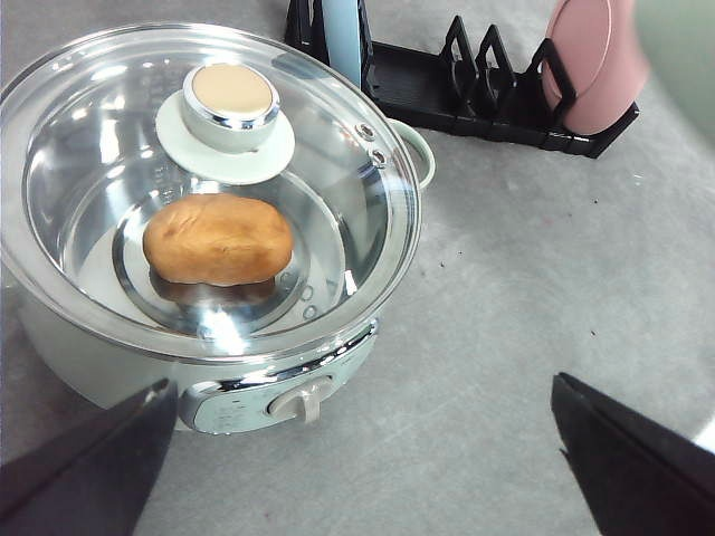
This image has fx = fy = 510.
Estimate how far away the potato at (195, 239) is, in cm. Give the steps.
Actual size ≈ 9.2 cm
Edges: (143, 239), (292, 239)
Size in the image = 292 - 143 = 149 px
Depth = focal length × actual size / size in the image = 510 × 9.2 / 149 = 31.5 cm
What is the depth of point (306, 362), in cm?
27.1
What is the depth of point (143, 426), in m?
0.09
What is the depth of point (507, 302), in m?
0.49
